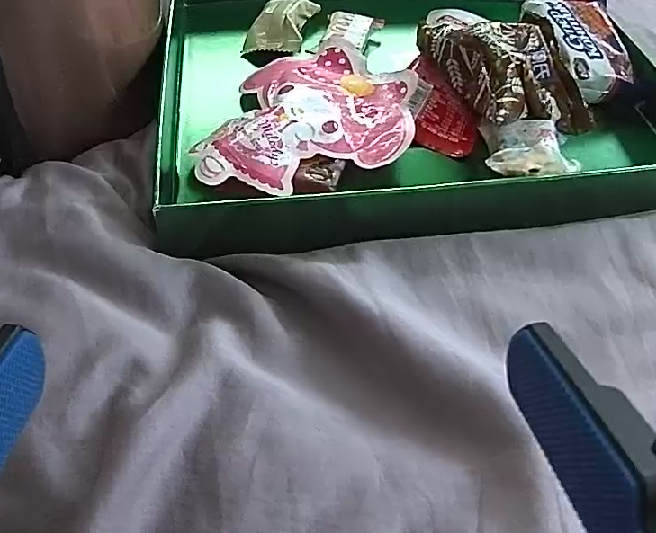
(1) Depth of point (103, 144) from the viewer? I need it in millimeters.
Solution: 263
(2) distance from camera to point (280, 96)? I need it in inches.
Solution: 10.4
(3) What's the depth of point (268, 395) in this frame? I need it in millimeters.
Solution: 174
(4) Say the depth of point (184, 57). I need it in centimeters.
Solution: 30.8
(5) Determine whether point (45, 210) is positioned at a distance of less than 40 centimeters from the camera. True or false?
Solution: True.
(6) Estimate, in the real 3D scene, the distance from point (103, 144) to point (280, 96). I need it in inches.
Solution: 3.7
